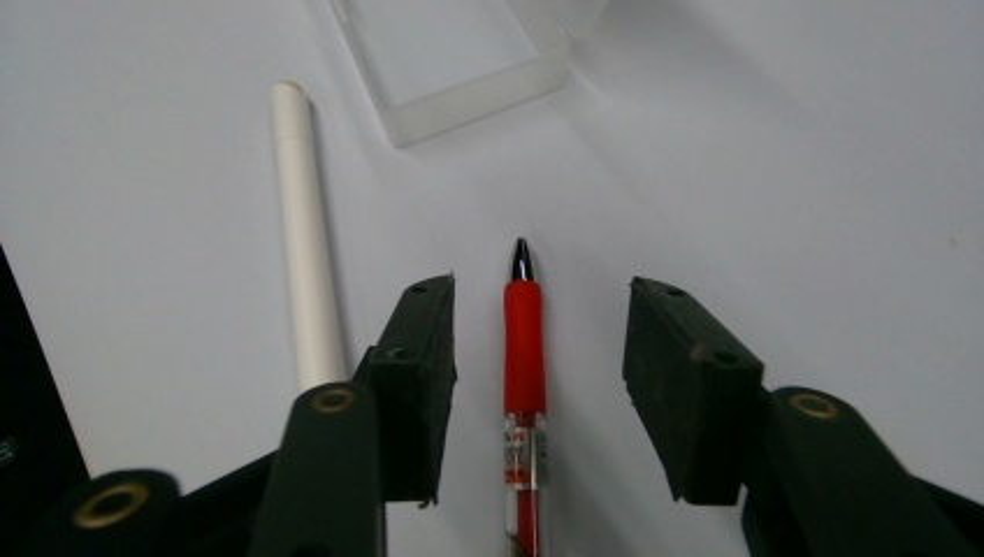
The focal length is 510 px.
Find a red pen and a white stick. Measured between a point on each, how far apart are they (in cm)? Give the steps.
Red pen: pixel (523, 300), depth: about 15.3 cm
White stick: pixel (305, 235), depth: about 16.5 cm
Offset in the image plane: about 7.4 cm
Depth offset = 16.5 - 15.3 = 1.2 cm
Straight-line distance = sqrt(offset in the image plane^2 + depth offset^2) = sqrt(7.4^2 + 1.2^2) = 7.5 cm
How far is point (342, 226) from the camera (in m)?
0.174
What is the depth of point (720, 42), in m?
0.197
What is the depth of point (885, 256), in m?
0.162
